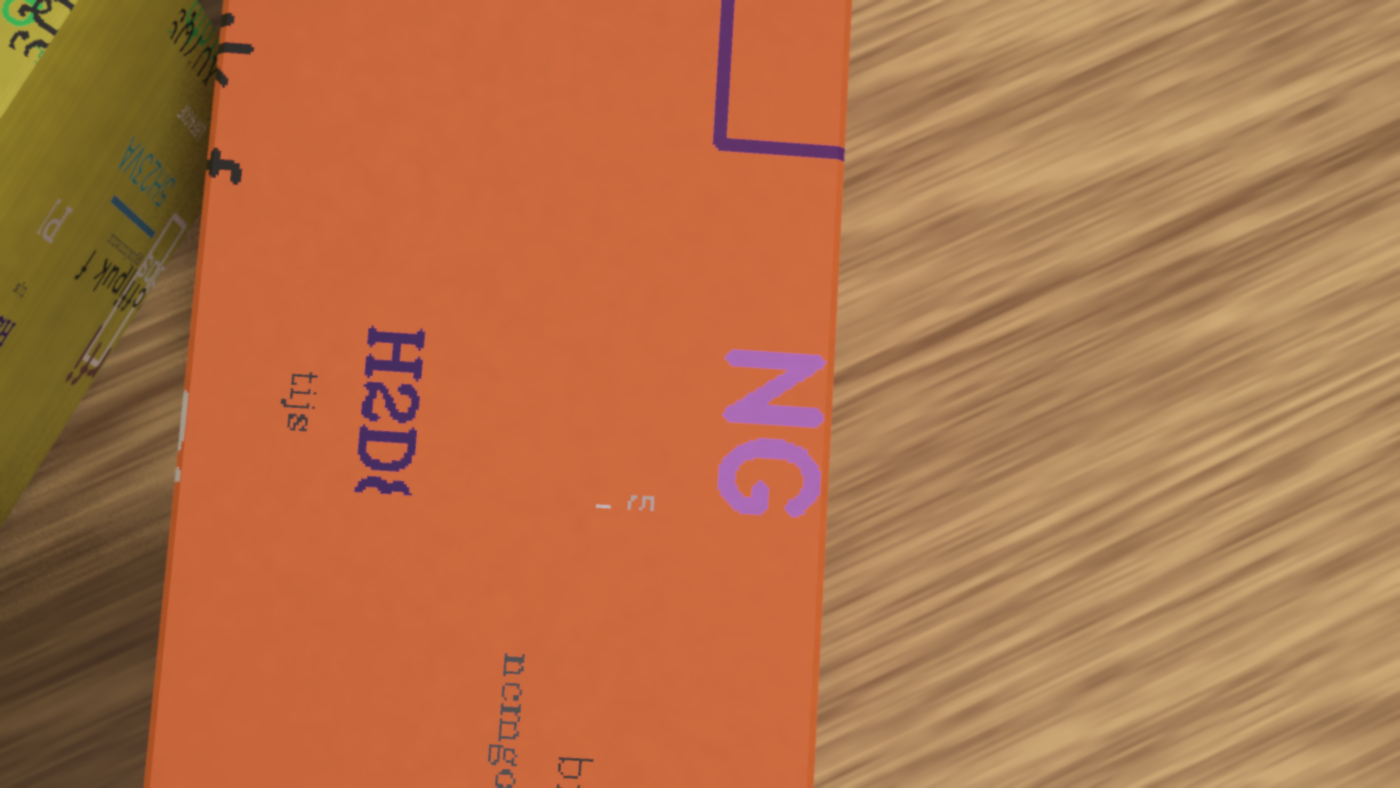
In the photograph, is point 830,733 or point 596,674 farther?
point 830,733

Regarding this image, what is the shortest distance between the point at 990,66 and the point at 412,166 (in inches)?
4.58

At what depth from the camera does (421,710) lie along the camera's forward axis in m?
0.18

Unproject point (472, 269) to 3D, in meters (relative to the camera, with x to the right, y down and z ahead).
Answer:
(-0.024, -0.013, 0.187)

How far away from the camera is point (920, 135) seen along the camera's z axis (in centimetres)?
27.1

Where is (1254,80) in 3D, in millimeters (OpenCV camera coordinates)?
(85, -48, 275)

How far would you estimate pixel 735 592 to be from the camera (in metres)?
0.18

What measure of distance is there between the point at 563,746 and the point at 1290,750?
130mm

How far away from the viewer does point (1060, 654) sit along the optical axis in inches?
10.28

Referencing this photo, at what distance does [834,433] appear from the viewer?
0.26m

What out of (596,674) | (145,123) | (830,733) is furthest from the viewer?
(830,733)

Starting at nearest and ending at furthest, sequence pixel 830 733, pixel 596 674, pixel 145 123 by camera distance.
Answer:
pixel 596 674 < pixel 145 123 < pixel 830 733

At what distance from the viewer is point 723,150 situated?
7.47 inches

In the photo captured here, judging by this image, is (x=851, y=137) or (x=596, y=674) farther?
(x=851, y=137)

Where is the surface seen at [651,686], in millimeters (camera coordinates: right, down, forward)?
(-5, 30, 182)

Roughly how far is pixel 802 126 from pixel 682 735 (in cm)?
6.5

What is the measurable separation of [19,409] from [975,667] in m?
0.14

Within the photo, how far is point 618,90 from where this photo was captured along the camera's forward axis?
0.19 m

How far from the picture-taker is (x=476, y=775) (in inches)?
7.06

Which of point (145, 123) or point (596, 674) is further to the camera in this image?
point (145, 123)

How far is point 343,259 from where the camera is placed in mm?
186

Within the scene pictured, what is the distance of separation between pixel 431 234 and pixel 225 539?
0.04 m

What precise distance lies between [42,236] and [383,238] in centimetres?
5.5
